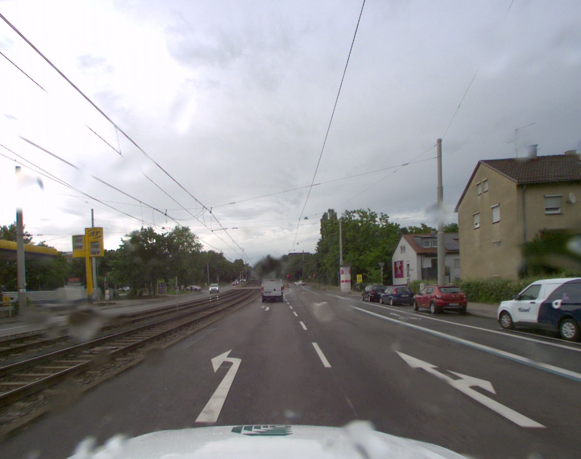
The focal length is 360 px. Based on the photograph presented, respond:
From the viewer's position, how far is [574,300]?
10.6m

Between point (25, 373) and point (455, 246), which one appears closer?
point (25, 373)

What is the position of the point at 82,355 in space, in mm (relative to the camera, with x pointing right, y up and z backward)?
(-5159, -3044, -8220)

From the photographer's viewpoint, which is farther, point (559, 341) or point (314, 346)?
point (559, 341)

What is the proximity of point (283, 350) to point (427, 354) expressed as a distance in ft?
10.6

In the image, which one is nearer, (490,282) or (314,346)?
(314,346)

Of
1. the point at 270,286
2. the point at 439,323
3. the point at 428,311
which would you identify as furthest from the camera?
the point at 270,286

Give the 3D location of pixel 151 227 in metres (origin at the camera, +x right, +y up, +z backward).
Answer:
(-24.83, 0.21, -63.36)

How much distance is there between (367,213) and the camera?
70.3 m

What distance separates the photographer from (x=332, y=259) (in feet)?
233

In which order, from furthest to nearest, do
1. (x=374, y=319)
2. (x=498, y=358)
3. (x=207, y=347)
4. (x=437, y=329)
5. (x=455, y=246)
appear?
(x=455, y=246)
(x=374, y=319)
(x=437, y=329)
(x=207, y=347)
(x=498, y=358)

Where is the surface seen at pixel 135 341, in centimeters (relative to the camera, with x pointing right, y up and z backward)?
(-480, -340, -1052)

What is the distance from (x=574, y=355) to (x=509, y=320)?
529 centimetres

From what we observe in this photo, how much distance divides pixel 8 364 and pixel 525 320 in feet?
48.5

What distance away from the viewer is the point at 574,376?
6.19 meters

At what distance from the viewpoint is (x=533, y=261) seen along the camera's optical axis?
918 inches

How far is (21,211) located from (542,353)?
30814 millimetres

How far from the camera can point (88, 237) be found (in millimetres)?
36516

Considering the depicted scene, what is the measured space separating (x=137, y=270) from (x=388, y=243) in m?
42.6

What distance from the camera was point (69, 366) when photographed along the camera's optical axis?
275 inches

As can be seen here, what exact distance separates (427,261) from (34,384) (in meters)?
53.7

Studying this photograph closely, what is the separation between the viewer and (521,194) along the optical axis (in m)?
27.8

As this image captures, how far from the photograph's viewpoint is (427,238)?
180 feet
